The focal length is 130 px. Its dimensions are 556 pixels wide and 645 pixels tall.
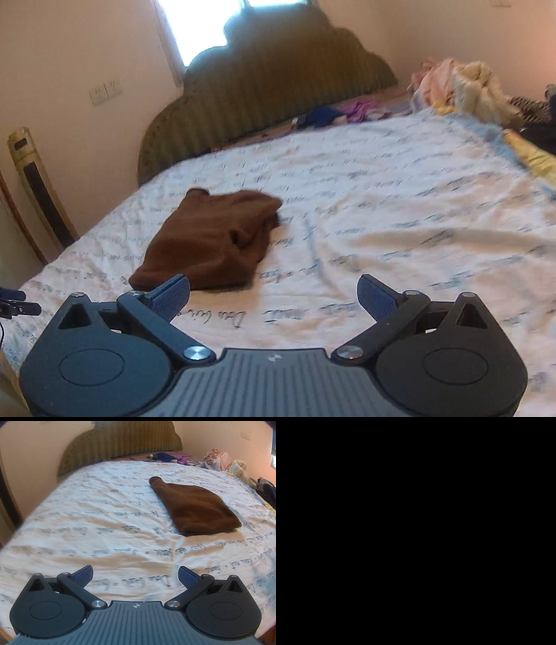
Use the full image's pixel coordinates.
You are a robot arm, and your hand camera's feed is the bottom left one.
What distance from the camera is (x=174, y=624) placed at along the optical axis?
0.045 m

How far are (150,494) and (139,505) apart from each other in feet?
0.291

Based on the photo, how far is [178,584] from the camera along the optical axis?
0.210 m

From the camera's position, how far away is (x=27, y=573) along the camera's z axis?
0.195 meters

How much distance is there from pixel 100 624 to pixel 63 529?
30.3 centimetres

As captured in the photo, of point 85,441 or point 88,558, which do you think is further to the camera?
point 85,441

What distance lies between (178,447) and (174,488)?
6.756 feet

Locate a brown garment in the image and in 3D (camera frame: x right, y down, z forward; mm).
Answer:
(194, 507), at (160, -79, 317)

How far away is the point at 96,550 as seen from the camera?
25.4 centimetres

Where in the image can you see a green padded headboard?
(124, 443)

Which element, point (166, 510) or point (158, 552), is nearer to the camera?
point (158, 552)

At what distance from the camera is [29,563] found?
0.689 ft

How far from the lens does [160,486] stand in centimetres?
42.0

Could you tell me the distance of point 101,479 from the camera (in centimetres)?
49.5

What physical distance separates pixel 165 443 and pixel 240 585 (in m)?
2.070

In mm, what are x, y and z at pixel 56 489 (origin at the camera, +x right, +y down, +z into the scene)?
(-375, -221, 496)

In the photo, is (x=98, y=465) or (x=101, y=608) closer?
(x=101, y=608)

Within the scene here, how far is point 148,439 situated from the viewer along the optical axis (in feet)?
4.126

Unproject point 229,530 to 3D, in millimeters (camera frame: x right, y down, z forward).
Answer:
(278, -19, 310)
